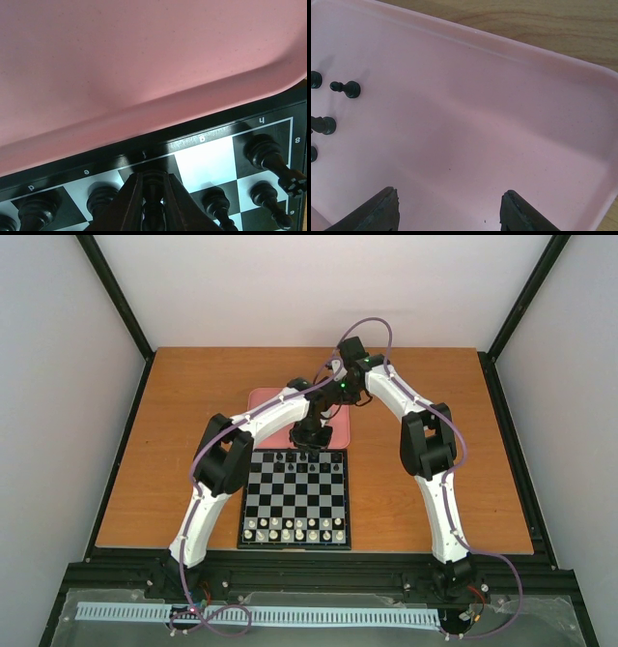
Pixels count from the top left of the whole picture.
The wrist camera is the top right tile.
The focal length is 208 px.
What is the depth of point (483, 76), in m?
0.144
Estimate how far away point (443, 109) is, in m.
0.156
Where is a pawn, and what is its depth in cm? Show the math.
Location: (346, 88)
Edge pixels: (331, 89), (360, 89)
Span in pixels = 360 − 331 = 29 px
Real span ≈ 2.3 cm
Depth = focal length × real span / span in pixels = 208 × 2.3 / 29 = 16.5 cm
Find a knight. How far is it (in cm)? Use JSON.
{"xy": [317, 125], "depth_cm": 18.6}
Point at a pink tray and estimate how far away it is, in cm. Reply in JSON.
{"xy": [491, 106], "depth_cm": 14.2}
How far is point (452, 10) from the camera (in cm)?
15.5
